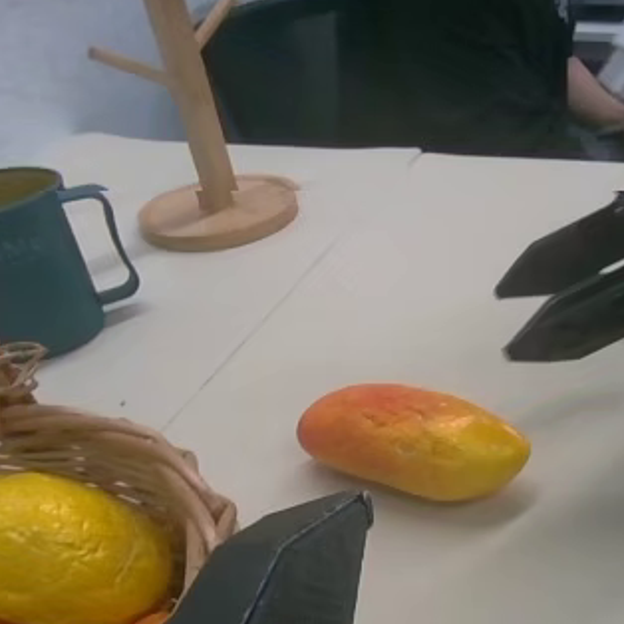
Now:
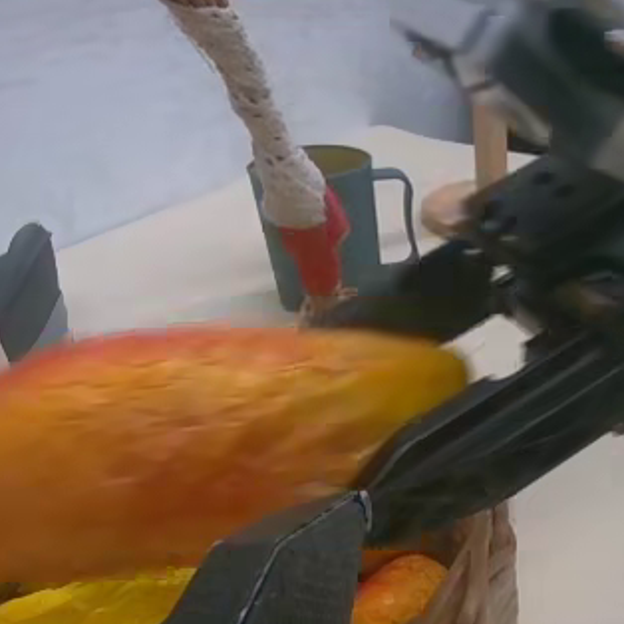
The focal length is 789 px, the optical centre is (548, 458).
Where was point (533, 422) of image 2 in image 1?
moved
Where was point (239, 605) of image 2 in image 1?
on the gripper
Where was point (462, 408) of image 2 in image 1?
moved
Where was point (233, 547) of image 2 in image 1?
on the gripper
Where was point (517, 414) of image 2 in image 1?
moved
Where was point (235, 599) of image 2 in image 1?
on the gripper
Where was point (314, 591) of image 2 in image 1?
on the gripper
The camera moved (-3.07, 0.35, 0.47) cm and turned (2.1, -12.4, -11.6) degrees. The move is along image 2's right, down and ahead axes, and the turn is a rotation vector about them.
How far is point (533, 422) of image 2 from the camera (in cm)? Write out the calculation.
Match in image 1: it moved, so can't triangulate
Estimated depth ≈ 15.9 cm
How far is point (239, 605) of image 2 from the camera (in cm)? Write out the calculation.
Match in image 1: it moves with the camera, so can't triangulate
Estimated depth ≈ 6.8 cm
